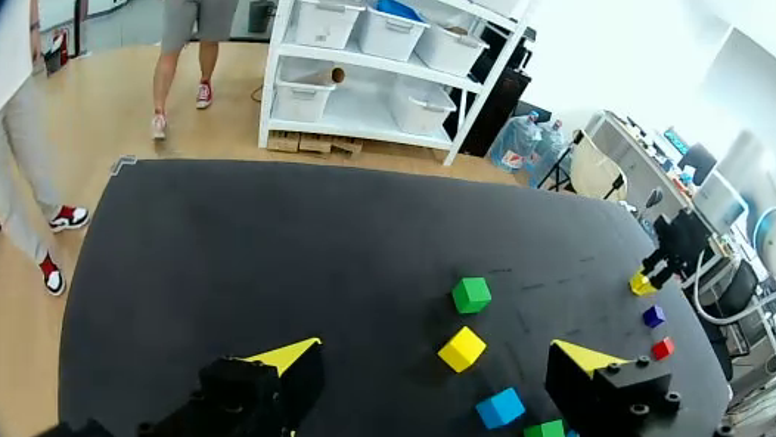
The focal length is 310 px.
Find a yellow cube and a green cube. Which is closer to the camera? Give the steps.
Yellow cube: pixel (465, 346), depth ≈ 28.2 cm
Green cube: pixel (471, 294), depth ≈ 33.0 cm
Comparison: 28.2 < 33.0
Closer: yellow cube
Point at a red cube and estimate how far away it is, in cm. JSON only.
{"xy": [664, 349], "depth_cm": 41.5}
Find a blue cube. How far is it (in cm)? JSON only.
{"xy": [500, 409], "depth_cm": 24.8}
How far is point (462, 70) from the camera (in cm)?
145.2
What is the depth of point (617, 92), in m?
2.47
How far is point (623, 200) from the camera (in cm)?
145.5
